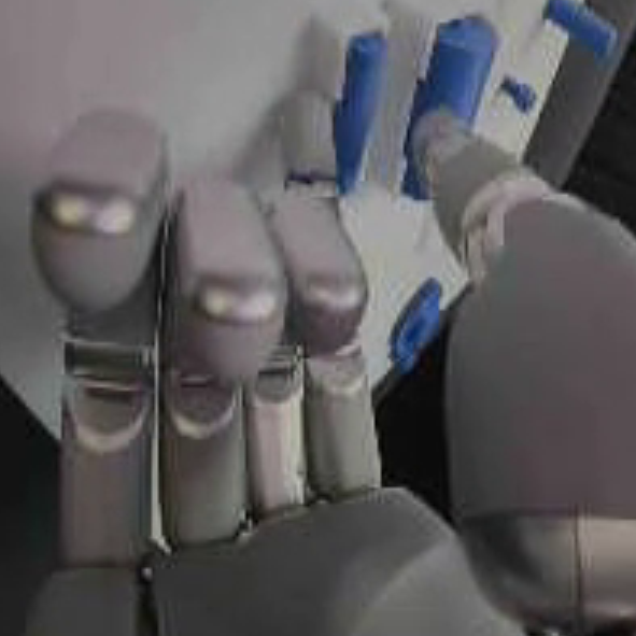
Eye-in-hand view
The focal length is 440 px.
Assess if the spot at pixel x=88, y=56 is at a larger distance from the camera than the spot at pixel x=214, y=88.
No

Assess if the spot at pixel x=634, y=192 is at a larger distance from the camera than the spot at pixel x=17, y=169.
Yes

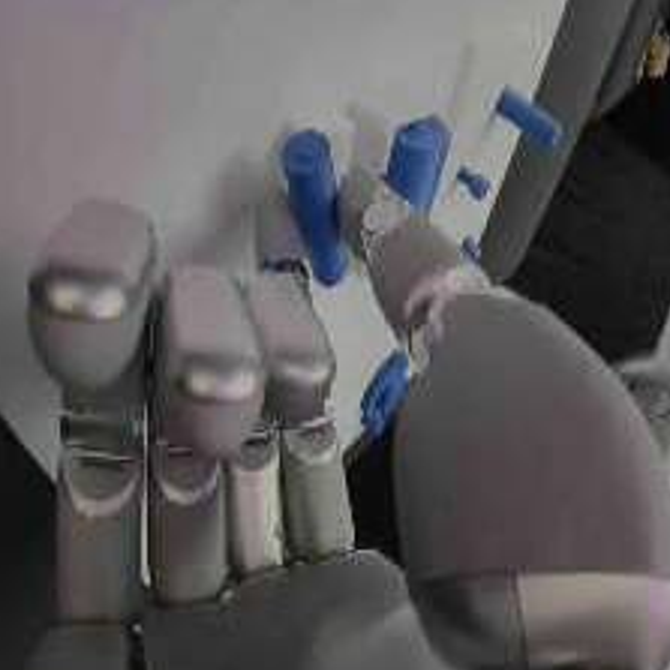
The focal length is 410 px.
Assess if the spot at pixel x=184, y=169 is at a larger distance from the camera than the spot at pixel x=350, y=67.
No

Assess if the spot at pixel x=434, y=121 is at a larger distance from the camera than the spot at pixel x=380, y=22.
Yes

